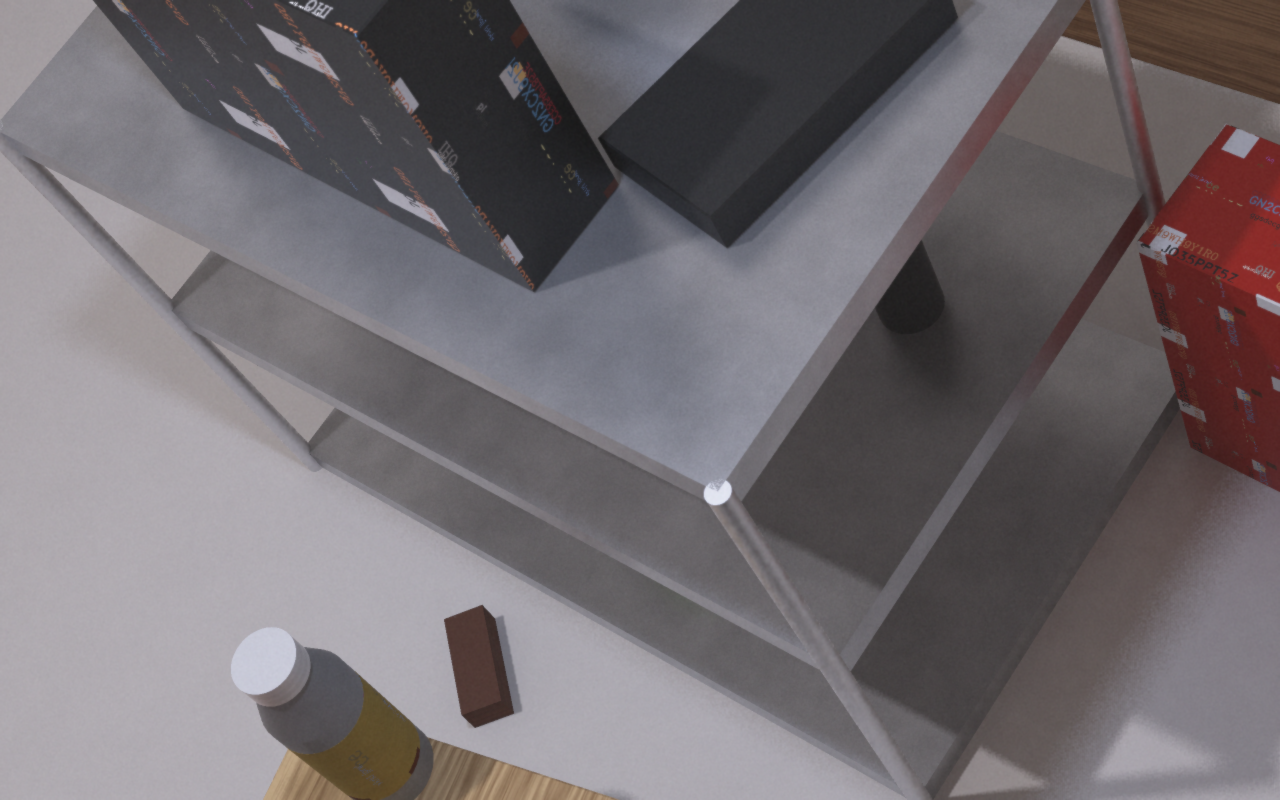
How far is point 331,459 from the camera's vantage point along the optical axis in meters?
1.22

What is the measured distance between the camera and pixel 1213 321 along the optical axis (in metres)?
0.93

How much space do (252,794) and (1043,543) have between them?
17.26 inches

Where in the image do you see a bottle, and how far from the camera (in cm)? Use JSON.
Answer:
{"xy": [332, 718], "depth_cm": 90.3}

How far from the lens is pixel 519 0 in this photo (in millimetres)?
910

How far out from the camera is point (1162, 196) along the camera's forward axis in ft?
3.11

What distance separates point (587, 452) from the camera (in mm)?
972

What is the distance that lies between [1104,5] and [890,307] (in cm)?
16.3

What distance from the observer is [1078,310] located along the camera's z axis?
0.94 metres

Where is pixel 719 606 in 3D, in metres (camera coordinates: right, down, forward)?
(0.034, 0.088, 0.912)

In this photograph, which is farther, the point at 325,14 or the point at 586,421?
the point at 586,421

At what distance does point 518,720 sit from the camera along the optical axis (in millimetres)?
1115

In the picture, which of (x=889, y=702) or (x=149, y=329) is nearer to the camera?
(x=889, y=702)

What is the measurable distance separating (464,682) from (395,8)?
49.2 centimetres

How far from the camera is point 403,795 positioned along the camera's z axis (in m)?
0.97

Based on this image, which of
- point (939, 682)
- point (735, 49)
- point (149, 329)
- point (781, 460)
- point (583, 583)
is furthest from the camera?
point (149, 329)

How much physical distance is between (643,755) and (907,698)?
141 millimetres

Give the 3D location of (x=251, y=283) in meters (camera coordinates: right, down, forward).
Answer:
(-0.198, -0.059, 1.095)
